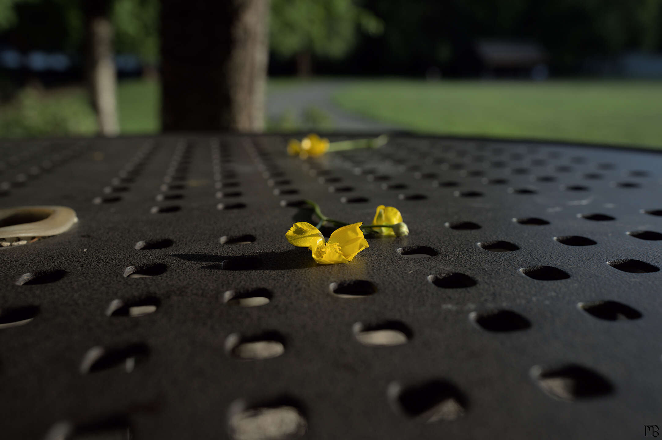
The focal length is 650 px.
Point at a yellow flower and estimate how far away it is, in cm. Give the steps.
Pixel: (332, 247)
Endpoints: (285, 236), (367, 247)
Size in the image = √((367 - 285)² + (247 - 236)²) = 83 px
Physical size ≈ 2.0 cm
Depth = focal length · physical size / size in the image = 650 · 2.0 / 83 = 15.7 cm
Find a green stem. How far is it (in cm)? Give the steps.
Pixel: (358, 143)
Endpoints: (329, 147), (388, 139)
Size in the image = √((388 - 329)² + (147 - 139)²) = 60 px
Physical size ≈ 3.0 cm
Depth = focal length · physical size / size in the image = 650 · 3.0 / 60 = 32.5 cm
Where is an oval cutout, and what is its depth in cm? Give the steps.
Pixel: (571, 382)
Endpoints: (531, 376), (613, 388)
Size in the image = √((613 - 531)² + (388 - 376)²) = 83 px
Physical size ≈ 1.5 cm
Depth = focal length · physical size / size in the image = 650 · 1.5 / 83 = 11.7 cm
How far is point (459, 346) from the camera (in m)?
0.127
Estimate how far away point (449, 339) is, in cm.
12.9
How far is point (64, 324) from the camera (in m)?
0.133
